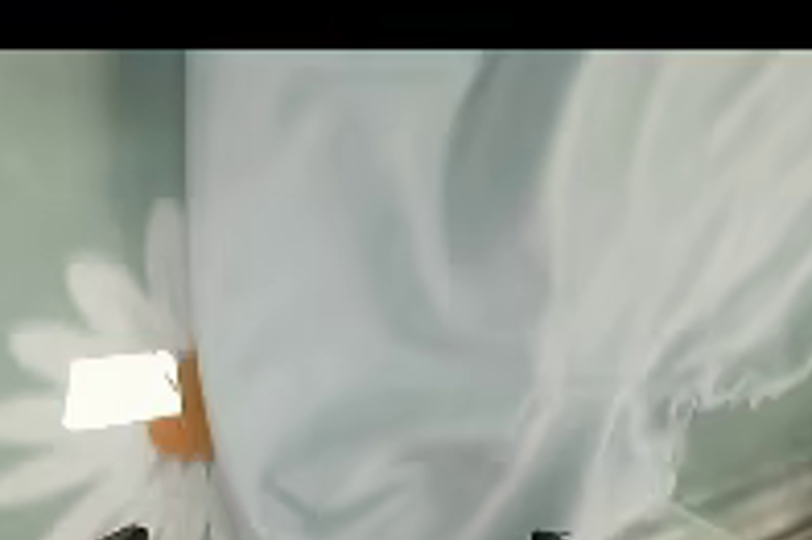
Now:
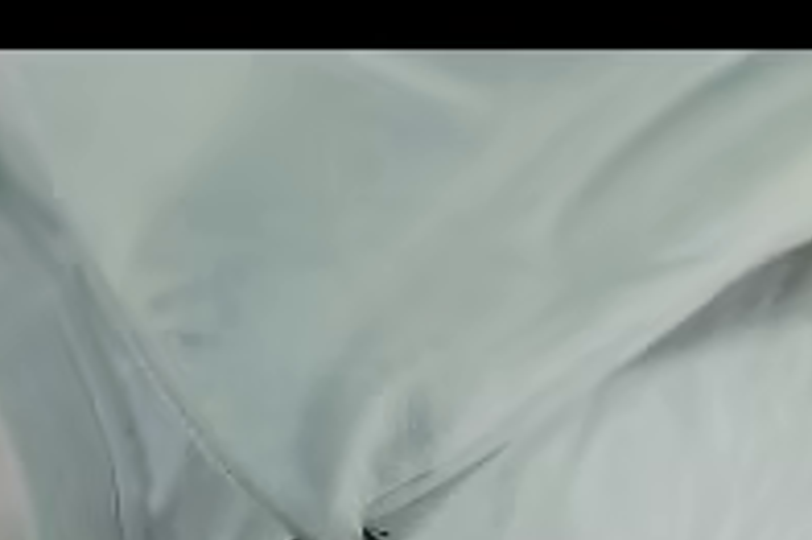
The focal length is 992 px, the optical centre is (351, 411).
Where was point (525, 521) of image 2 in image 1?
out of view
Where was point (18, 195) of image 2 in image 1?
out of view
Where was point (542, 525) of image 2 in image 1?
out of view
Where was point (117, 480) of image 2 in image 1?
out of view
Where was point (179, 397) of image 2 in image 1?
out of view
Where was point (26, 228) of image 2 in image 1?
out of view
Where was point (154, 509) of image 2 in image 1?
out of view
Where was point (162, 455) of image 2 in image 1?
out of view
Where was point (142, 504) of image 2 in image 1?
out of view
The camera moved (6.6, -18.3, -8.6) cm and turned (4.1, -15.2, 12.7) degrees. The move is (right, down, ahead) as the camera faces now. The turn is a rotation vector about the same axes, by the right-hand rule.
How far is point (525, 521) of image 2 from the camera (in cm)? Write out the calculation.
Match in image 1: out of view, so can't triangulate
Estimated depth ≈ 33.4 cm
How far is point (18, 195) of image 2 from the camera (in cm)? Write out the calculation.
Match in image 1: out of view, so can't triangulate
Estimated depth ≈ 21.7 cm
